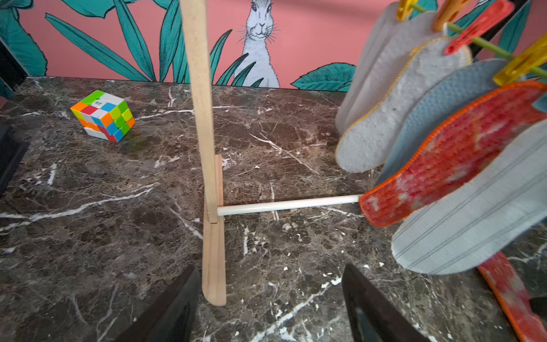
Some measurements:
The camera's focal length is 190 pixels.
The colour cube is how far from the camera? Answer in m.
0.318
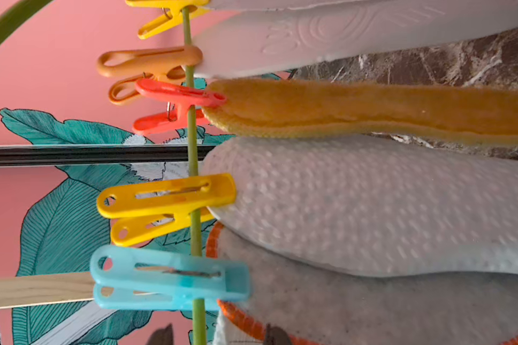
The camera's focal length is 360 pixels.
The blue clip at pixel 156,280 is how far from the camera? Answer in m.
0.121
